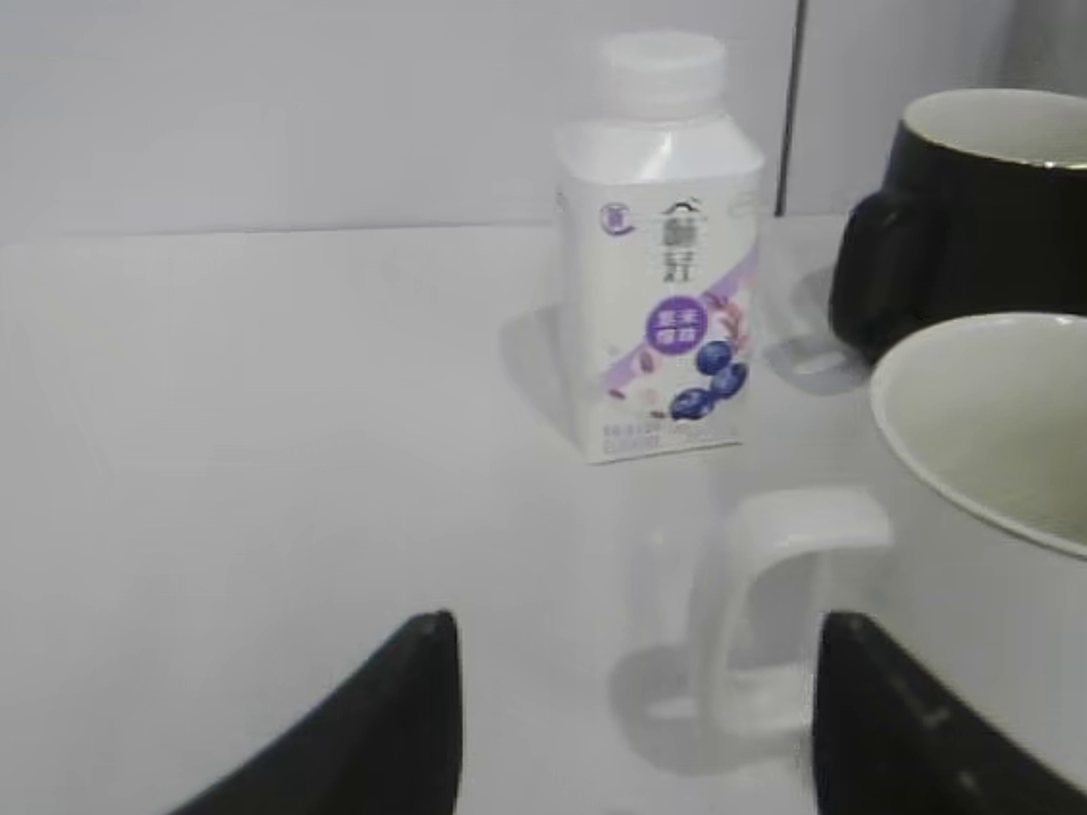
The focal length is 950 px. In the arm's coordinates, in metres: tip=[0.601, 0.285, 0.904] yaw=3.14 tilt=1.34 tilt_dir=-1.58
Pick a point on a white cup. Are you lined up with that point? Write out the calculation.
White cup: at (1078, 519)
Going straight down, the gripper lands: below the picture
Offset right in the picture: about 0.102 m
Offset up in the picture: about 0.083 m
Picture right, in the arm's axes = (cos(yaw), sin(yaw)) = (cos(3.14), sin(3.14)) = (-1.000, 0.002)
Picture up, in the arm's axes = (-sin(yaw), cos(yaw)) = (-0.002, -1.000)
Move = offset right * picture right + offset up * picture up = 0.102 * (-1.000, 0.002) + 0.083 * (-0.002, -1.000) = (-0.102, -0.083) m
Target = tip + move = (0.601, 0.285) + (-0.102, -0.083) = (0.499, 0.202) m
Distance to move = sqrt((-0.102)^2 + (-0.083)^2) = 0.132 m
Lined up (within 0.02 m)? 0.132 >= 0.02, so no
